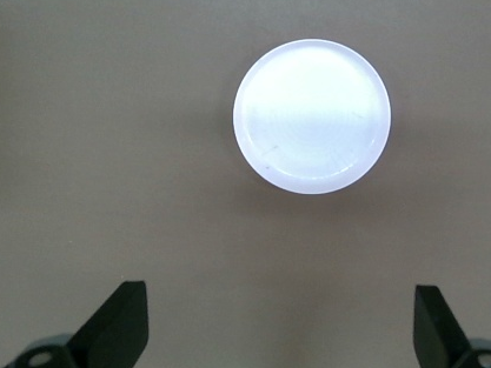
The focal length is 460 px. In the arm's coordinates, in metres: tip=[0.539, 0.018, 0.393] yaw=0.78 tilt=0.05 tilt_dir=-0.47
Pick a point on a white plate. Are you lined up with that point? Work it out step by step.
White plate: pixel (310, 107)
Where the gripper would land: (297, 126)
Error right in the picture ≈ 0.015 m
Error up in the picture ≈ 0.023 m
Picture right, in the arm's axes = (cos(yaw), sin(yaw)) = (cos(0.78), sin(0.78)) = (0.711, 0.703)
Picture up, in the arm's axes = (-sin(yaw), cos(yaw)) = (-0.703, 0.711)
Move = error right * picture right + error up * picture up = 0.015 * (0.711, 0.703) + 0.023 * (-0.703, 0.711) = (-0.006, 0.027) m
Target = tip + move = (0.539, 0.018) + (-0.006, 0.027) = (0.533, 0.045) m
Length of the move = sqrt((-0.006)^2 + 0.027^2) = 0.028 m
Lined up (within 0.02 m)? 0.028 >= 0.02, so no
